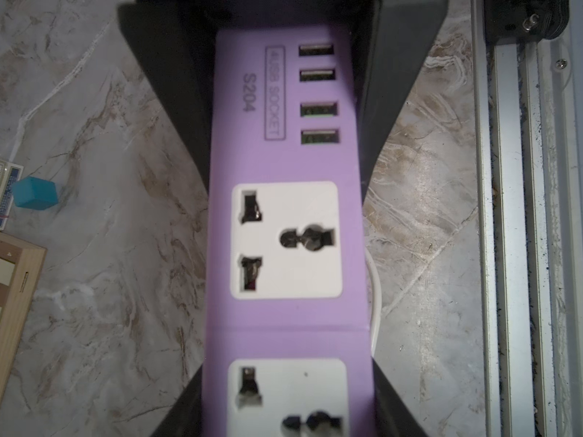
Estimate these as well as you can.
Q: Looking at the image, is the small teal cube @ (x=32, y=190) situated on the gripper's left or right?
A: left
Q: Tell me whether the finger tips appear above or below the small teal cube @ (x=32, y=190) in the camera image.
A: below
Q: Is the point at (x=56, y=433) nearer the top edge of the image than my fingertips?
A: no
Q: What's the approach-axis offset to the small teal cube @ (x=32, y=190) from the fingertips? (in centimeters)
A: 22.9
